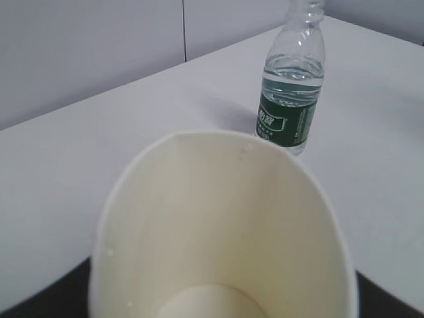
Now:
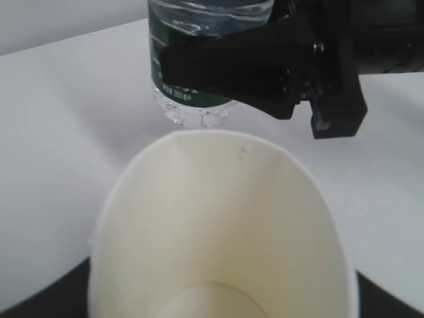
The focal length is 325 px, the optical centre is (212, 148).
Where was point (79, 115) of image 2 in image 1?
[100, 170]
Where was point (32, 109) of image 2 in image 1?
[57, 168]
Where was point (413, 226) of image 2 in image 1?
out of view
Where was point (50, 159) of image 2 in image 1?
[75, 215]
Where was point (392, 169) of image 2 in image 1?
[412, 201]
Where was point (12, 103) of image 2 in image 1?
[39, 163]
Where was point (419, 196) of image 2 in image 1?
out of view
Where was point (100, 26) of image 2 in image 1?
[116, 83]
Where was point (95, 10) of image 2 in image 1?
[111, 70]
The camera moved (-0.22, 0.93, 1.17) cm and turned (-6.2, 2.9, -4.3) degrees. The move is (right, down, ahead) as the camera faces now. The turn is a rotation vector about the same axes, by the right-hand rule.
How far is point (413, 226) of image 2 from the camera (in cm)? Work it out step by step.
In image 1: out of view, so can't triangulate
Estimated depth ~ 28.9 cm
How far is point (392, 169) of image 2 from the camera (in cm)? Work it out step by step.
In image 1: (412, 201)
Lens distortion: small
Without the rotation = (412, 201) rotated by (6.2, -2.9, 4.3) degrees = (384, 178)
Parallax in y = 178 - 169 = 9 px, too small to triangulate
Estimated depth ~ 33.6 cm
